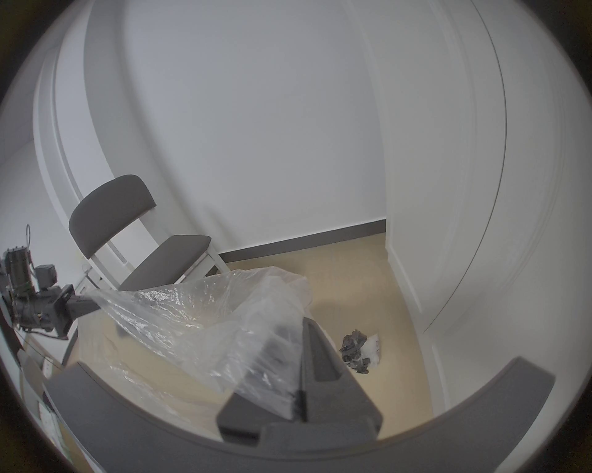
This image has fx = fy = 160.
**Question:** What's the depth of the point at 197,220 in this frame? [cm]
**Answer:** 89.0 centimeters.

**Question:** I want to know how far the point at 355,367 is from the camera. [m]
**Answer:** 0.349 meters.

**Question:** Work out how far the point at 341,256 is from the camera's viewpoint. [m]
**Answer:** 0.825 meters.

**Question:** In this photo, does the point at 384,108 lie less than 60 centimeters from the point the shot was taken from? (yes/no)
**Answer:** Yes.

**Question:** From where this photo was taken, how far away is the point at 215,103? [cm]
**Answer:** 50.8 centimeters.

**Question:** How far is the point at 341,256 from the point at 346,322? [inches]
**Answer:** 14.2 inches.

